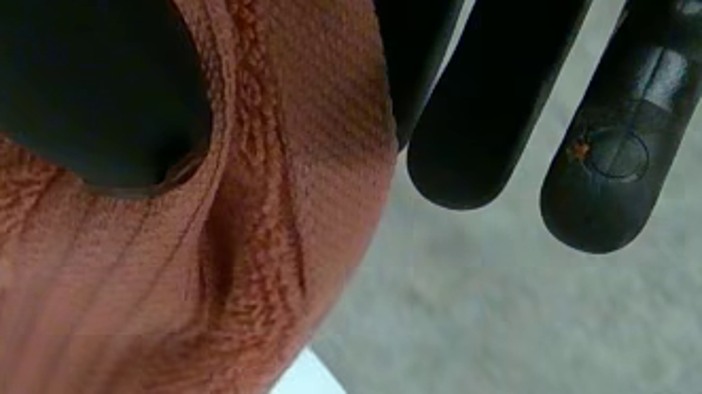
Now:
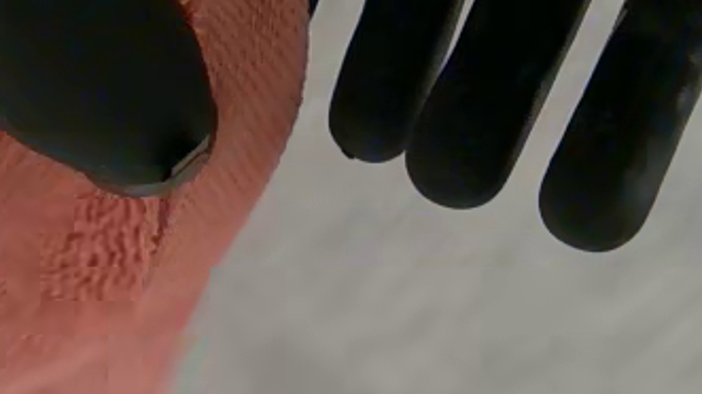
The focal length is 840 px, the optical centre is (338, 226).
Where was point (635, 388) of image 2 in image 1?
out of view
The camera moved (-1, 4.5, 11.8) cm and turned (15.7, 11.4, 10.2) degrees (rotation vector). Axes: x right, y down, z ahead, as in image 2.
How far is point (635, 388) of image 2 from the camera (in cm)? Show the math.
In image 1: out of view, so can't triangulate
Depth ≈ 53.3 cm
